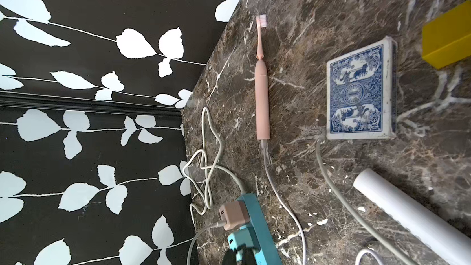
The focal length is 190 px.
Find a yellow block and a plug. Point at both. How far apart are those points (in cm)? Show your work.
Yellow block: pixel (453, 35), depth: about 14.1 cm
Plug: pixel (233, 210), depth: about 34.9 cm
Difference across the image: about 25.3 cm
Depth difference = 34.9 - 14.1 = 20.8 cm
Total distance = sqrt(difference across the image^2 + depth difference^2) = sqrt(25.3^2 + 20.8^2) = 32.8 cm
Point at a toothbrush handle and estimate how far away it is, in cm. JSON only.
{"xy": [261, 74], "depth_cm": 34.4}
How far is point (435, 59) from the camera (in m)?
0.155
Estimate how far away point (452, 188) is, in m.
0.160
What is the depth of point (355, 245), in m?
0.227
